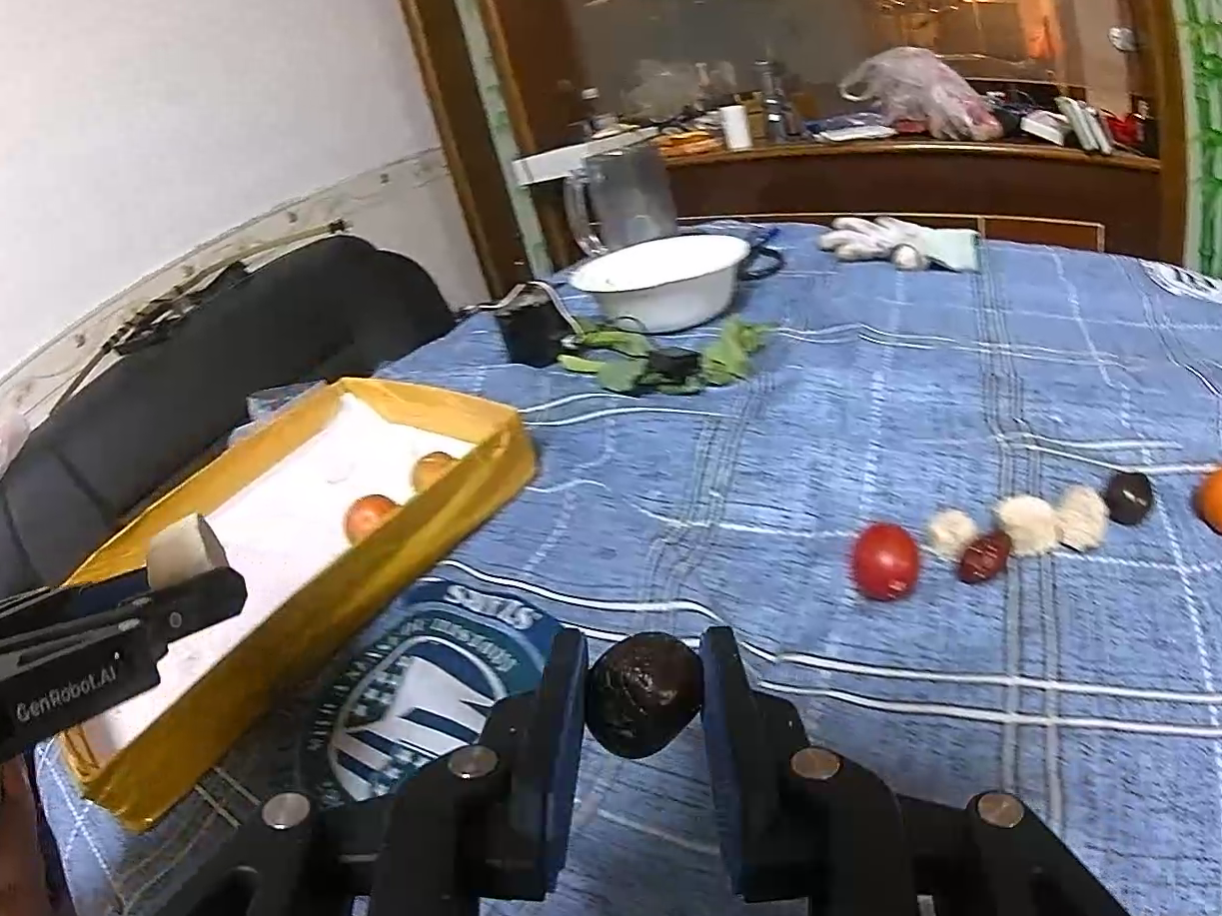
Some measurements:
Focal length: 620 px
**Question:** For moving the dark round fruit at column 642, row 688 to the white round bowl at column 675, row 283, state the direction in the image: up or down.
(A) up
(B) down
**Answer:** A

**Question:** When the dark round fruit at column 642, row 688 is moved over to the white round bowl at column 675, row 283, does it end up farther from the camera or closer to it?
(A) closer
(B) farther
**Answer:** B

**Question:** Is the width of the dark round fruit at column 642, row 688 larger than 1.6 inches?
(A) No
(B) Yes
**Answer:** A

